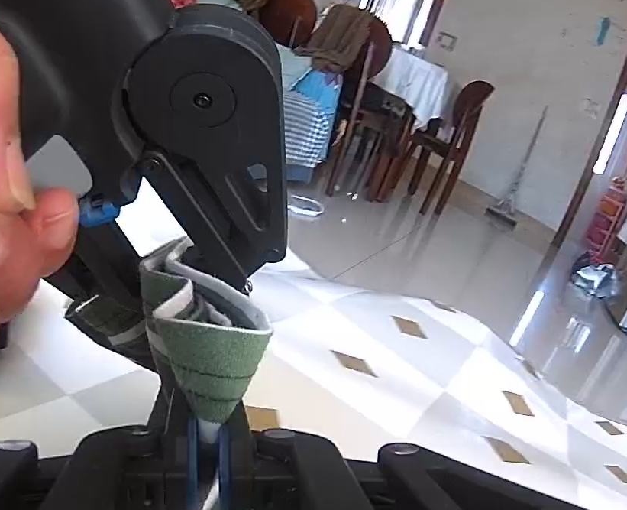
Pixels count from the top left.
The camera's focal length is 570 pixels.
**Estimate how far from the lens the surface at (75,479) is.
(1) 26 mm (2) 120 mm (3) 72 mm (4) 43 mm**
3

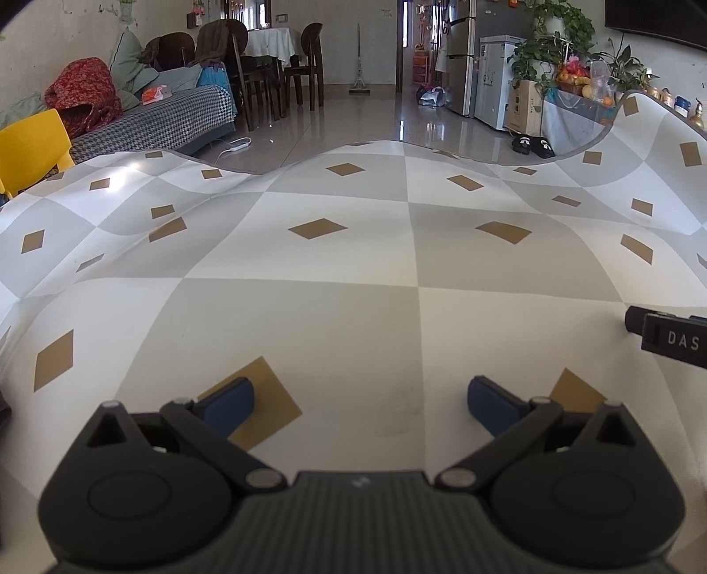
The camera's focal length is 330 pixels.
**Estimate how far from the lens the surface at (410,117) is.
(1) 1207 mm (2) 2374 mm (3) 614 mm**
2

